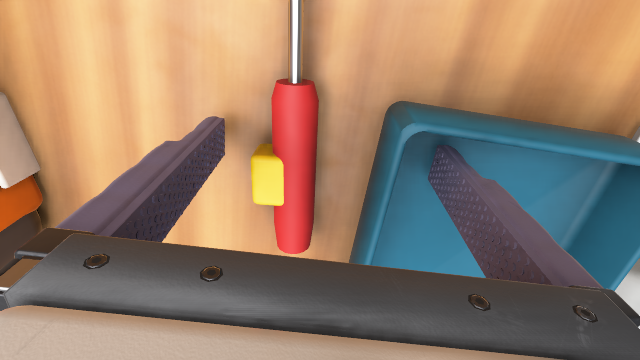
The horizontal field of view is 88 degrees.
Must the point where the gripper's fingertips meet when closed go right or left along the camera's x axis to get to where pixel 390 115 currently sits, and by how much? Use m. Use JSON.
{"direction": "right", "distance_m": 0.035}

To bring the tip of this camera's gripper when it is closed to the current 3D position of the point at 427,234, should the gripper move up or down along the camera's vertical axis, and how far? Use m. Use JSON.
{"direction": "down", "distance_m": 0.059}

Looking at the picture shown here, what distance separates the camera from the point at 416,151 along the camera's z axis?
0.714 ft

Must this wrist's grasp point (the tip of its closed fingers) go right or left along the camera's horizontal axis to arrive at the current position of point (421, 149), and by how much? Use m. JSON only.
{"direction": "right", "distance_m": 0.060}

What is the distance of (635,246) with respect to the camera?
0.197 m

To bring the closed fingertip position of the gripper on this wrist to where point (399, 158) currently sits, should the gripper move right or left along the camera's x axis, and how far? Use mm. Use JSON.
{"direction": "right", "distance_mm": 35}

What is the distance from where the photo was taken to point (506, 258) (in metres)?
0.123

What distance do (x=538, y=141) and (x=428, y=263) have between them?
0.416 ft

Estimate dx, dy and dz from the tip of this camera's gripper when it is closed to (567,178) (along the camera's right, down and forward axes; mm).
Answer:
(159, 18, 16)

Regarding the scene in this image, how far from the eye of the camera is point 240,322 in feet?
0.206

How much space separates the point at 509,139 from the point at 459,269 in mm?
131

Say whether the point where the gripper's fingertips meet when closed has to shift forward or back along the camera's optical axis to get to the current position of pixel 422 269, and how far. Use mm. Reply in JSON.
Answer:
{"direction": "forward", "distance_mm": 55}

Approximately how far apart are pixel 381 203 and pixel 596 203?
159mm

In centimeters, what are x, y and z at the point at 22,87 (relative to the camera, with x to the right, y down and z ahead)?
(-18.8, -5.8, 21.1)

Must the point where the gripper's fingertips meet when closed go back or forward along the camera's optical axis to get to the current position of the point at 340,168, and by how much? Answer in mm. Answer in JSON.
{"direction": "forward", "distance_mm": 24}

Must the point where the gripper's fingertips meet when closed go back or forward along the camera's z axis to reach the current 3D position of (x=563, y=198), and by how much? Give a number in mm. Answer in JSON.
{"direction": "forward", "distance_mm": 23}

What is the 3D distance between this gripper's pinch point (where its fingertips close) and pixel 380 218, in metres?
0.053

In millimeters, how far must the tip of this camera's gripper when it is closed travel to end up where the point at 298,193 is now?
34

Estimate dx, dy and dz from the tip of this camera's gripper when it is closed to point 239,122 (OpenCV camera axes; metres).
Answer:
(-0.058, -0.018, 0.011)

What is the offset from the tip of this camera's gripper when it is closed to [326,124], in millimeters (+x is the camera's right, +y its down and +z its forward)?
(-2, -17, 10)
